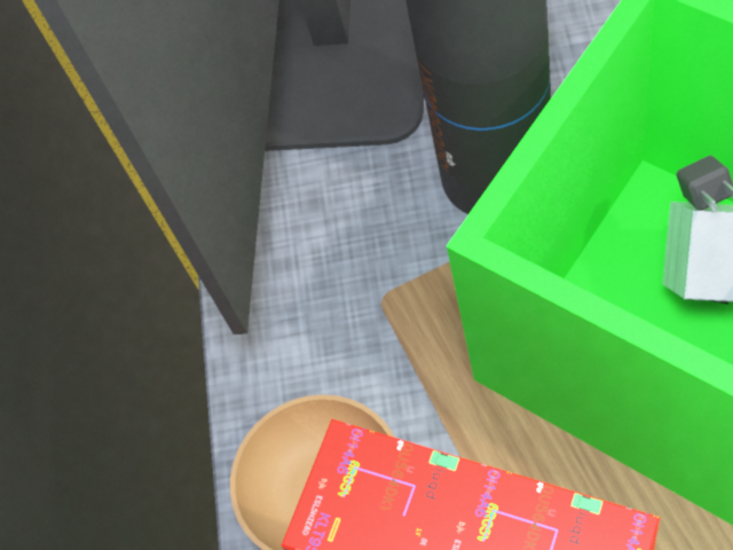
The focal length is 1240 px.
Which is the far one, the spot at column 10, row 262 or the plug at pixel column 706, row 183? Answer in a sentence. The spot at column 10, row 262 is further away.
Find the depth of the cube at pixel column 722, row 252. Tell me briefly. Maybe 67.0 cm.
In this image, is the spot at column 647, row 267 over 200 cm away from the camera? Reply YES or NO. NO
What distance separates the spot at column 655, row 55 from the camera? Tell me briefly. About 70.5 cm from the camera.
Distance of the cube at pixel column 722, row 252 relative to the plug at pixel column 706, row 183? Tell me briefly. Somewhere around 4.1 cm.
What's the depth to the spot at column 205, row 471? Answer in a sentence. The camera is 167.8 cm from the spot at column 205, row 471.
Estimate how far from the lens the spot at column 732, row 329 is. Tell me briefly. 74.2 cm from the camera.
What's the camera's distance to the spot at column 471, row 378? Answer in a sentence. The depth is 75.7 cm.
